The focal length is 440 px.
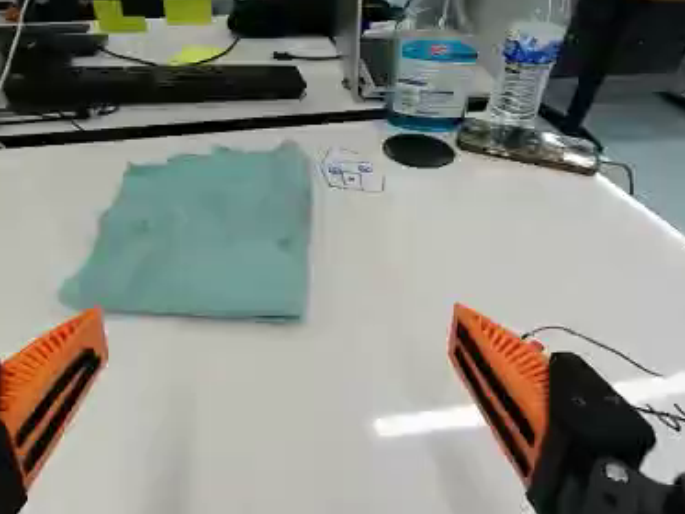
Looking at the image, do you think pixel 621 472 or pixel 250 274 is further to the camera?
pixel 250 274

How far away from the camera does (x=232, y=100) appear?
65.3 centimetres

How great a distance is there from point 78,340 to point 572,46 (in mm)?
2822

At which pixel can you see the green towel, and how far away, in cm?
(204, 239), 39.6 cm

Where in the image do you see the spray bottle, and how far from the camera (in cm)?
(432, 41), 54.8 cm

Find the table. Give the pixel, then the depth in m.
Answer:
(265,500), 0.252 m

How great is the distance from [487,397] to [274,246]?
0.876ft

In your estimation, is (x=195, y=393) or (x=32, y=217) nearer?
(x=195, y=393)

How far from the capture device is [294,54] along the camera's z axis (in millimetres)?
834

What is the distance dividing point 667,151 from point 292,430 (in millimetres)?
2646

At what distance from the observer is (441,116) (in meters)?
0.610

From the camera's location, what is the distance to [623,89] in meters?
2.695

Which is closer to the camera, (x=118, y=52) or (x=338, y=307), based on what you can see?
(x=338, y=307)

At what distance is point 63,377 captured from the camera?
0.140 metres

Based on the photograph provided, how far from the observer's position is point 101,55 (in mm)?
760

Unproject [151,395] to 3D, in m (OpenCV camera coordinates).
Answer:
(-0.128, 0.093, 0.285)

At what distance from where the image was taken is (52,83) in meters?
0.576

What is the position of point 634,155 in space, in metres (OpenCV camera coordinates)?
(1.358, -0.491, 2.266)

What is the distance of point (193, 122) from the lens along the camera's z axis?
59.1 cm

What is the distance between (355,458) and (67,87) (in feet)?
2.044
